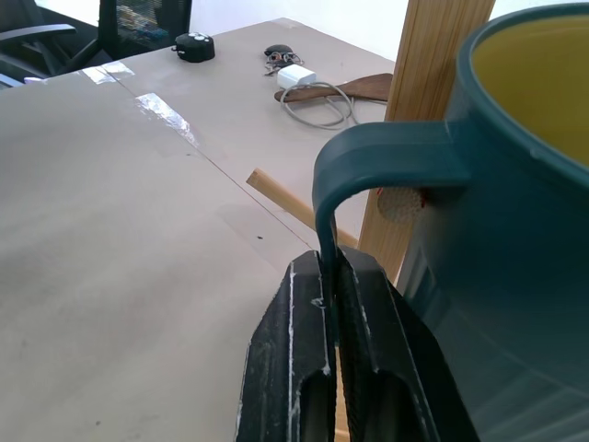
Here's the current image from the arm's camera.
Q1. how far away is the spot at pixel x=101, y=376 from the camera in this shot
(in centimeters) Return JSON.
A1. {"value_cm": 23.9}

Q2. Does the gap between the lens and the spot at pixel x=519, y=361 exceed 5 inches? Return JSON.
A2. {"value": false}

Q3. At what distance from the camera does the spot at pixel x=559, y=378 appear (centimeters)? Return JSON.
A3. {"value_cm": 7.3}

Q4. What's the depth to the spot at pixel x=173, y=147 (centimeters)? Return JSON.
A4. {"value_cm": 42.9}

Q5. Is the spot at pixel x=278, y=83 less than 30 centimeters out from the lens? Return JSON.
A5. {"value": false}

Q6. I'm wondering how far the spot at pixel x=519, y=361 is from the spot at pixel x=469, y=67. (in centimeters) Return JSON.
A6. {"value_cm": 6.2}

